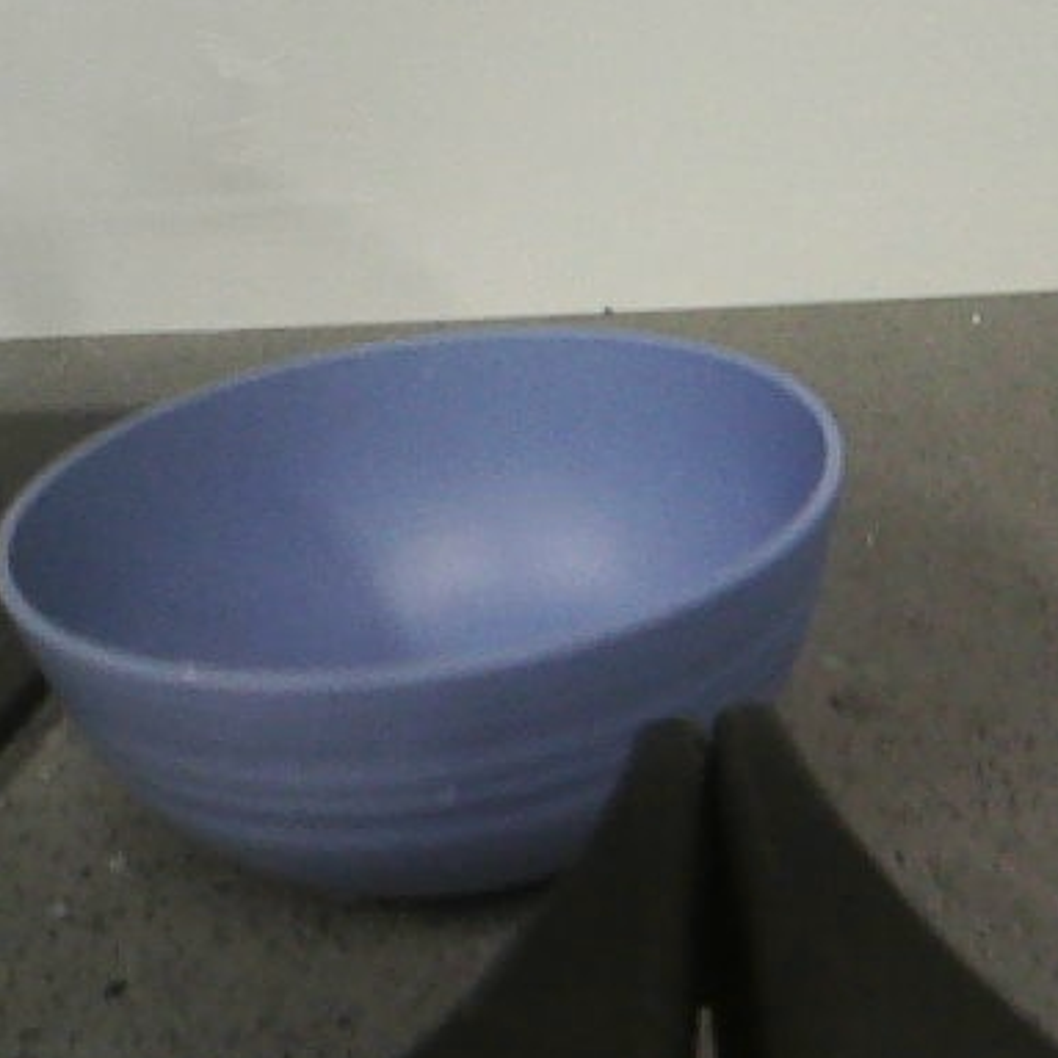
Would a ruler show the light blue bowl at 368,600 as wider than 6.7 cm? Yep.
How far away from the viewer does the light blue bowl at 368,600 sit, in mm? About 304 mm.
